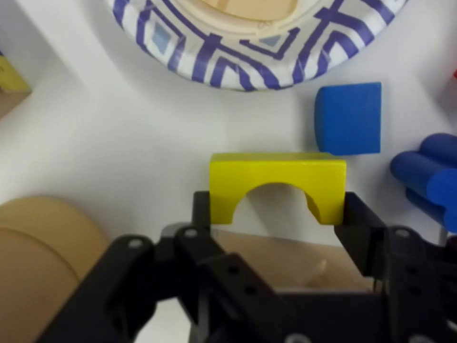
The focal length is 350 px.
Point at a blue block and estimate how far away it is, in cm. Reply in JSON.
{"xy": [348, 104], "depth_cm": 17.5}
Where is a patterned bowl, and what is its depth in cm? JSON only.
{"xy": [232, 53], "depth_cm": 16.5}
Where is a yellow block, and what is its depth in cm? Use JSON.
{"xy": [242, 172], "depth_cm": 15.2}
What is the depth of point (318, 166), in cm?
15.1
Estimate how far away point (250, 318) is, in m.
0.076
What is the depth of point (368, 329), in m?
0.083
